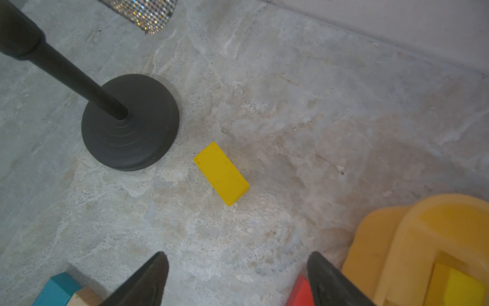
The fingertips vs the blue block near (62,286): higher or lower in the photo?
higher
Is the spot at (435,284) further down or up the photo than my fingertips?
down
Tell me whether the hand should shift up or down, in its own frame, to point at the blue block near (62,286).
down
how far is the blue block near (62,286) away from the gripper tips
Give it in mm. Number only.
195
